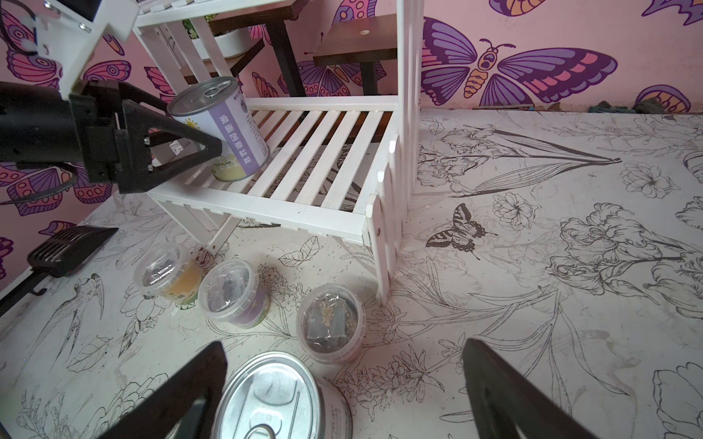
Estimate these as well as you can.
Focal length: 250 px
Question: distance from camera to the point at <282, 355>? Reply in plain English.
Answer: Estimated at 17.8 centimetres.

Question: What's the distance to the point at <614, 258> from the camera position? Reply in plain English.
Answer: 28.5 centimetres from the camera.

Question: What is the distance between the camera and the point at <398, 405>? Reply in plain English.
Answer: Depth: 24.4 centimetres.

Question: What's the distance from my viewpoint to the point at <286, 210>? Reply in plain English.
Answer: Approximately 23.3 centimetres.

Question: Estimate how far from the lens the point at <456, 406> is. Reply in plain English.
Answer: 23.5 centimetres or so.

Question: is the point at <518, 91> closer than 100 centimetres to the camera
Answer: Yes

